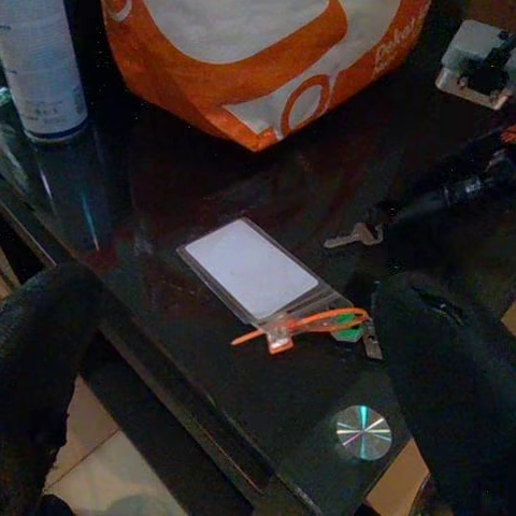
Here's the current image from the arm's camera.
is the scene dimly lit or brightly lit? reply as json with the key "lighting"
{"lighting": "dim"}
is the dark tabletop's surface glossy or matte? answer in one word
glossy
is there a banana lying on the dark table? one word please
no
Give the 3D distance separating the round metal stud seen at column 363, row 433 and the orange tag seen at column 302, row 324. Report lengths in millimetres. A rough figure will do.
approximately 66 mm
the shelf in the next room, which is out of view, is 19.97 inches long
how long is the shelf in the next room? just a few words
19.97 inches long
